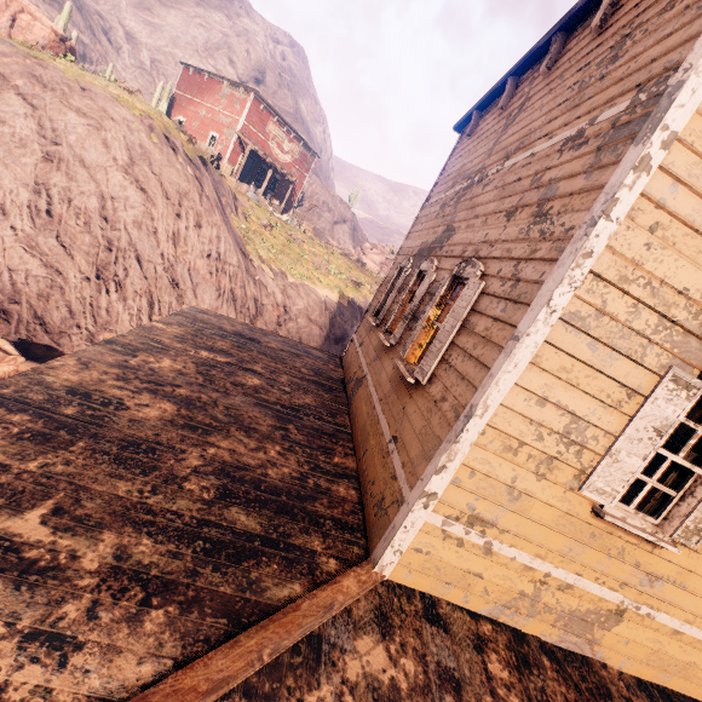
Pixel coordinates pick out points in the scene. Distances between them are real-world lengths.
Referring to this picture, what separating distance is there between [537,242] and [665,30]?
78.4 inches

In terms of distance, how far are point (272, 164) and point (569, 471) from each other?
33.2 metres

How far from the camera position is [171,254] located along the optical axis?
49.9ft

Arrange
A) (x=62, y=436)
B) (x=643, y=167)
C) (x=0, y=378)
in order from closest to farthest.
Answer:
(x=643, y=167)
(x=62, y=436)
(x=0, y=378)

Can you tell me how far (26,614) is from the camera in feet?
7.59

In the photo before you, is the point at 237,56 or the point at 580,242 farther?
the point at 237,56

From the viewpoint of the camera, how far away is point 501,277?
13.6ft

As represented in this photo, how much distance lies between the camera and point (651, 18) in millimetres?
3782

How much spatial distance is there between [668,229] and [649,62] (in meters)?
1.58

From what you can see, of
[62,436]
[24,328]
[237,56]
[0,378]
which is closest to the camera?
[62,436]

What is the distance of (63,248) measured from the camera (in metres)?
12.9

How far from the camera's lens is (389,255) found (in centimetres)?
4017

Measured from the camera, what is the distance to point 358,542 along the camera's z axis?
13.3 feet

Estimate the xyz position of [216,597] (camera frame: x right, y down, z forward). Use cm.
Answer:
(-102, 186, 287)

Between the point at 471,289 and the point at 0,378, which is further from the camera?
the point at 0,378

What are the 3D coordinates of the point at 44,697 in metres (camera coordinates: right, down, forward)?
(-1.61, 1.83, 1.99)

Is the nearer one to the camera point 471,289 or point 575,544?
point 575,544

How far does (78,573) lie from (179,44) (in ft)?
242

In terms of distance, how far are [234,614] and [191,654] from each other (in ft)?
1.29

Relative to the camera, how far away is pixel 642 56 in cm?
362

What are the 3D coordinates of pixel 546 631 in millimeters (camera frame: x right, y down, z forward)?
(2067, 2968, 4045)

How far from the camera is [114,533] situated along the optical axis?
3.07m

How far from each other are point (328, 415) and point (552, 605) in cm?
414
